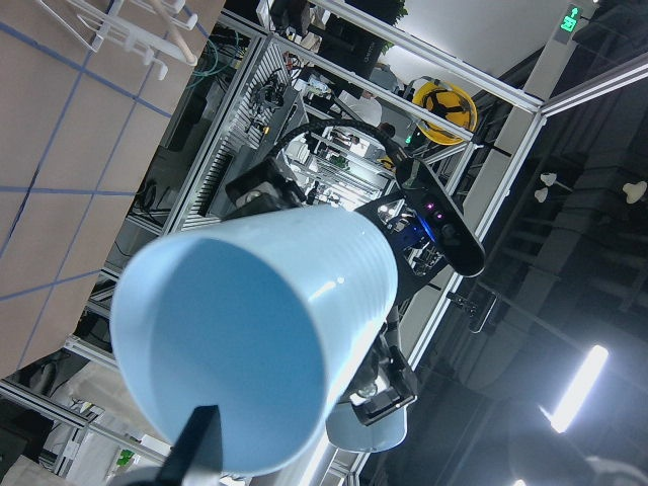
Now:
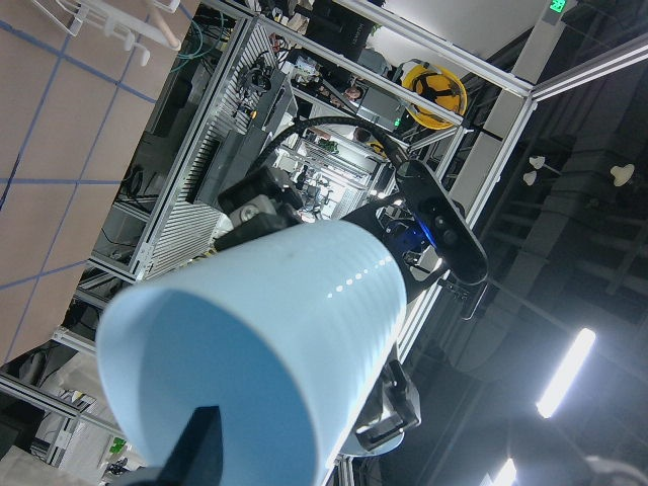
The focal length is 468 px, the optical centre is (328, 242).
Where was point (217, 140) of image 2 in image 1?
[229, 154]
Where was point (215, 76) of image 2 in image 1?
[229, 93]
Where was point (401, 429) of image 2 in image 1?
moved
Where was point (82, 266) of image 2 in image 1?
[95, 276]
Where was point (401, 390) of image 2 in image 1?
moved
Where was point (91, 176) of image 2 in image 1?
[107, 187]
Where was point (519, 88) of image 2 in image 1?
[529, 104]
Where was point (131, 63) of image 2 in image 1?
[149, 78]
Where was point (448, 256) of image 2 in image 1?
moved
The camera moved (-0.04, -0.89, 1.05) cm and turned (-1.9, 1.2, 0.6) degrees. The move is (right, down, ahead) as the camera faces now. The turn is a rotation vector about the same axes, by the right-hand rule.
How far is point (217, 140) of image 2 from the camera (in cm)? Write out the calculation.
Match in image 1: (229, 154)
Lens distortion: small
Without the rotation = (229, 154) rotated by (1.9, -1.2, -0.6) degrees = (217, 138)
Shift in y = 138 − 140 = -2 px, too small to triangulate
Estimated depth ≈ 209.3 cm
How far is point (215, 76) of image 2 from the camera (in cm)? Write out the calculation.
Match in image 1: (229, 93)
Lens distortion: small
Without the rotation = (229, 93) rotated by (1.9, -1.2, -0.6) degrees = (216, 76)
Shift in x = 216 − 215 = 1 px, too small to triangulate
Estimated depth ≈ 179.6 cm
